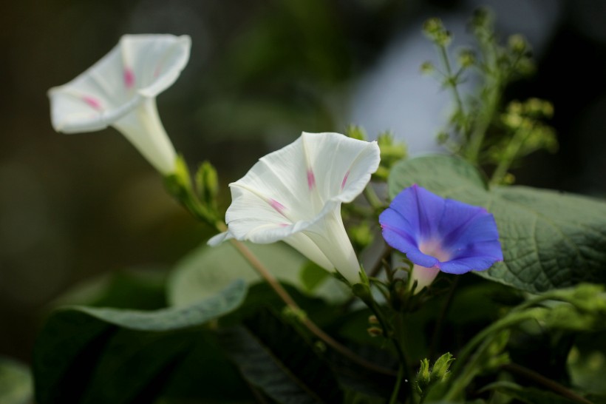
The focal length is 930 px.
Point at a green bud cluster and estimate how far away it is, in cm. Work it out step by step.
Pixel: (207, 184)
Edge pixels: (205, 160), (210, 206)
Span in the image = √((210 - 205)² + (206 - 160)²) = 46 px
Real span ≈ 2.2 cm
Distance from the camera = focal length · real span / span in the image = 930 · 2.2 / 46 = 44.5 cm
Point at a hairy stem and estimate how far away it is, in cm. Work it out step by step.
Pixel: (298, 308)
Edge pixels: (222, 227), (392, 375)
Span in the image = √((392 - 222)² + (375 - 227)²) = 225 px
Real span ≈ 9.9 cm
Distance from the camera = focal length · real span / span in the image = 930 · 9.9 / 225 = 40.9 cm
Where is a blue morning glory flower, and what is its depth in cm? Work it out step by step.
Pixel: (440, 233)
Edge pixels: (380, 214), (502, 254)
Span in the image = √((502 - 380)² + (254 - 214)²) = 128 px
Real span ≈ 4.5 cm
Distance from the camera = focal length · real span / span in the image = 930 · 4.5 / 128 = 32.7 cm
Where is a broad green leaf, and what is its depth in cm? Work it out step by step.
Pixel: (171, 313)
Edge pixels: (62, 308), (241, 303)
Span in the image = √((241 - 62)² + (308 - 303)²) = 179 px
Real span ≈ 7.0 cm
Distance from the camera = focal length · real span / span in the image = 930 · 7.0 / 179 = 36.4 cm
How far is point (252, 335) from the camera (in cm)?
38.4
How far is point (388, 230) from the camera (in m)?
0.31
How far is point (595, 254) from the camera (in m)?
0.33
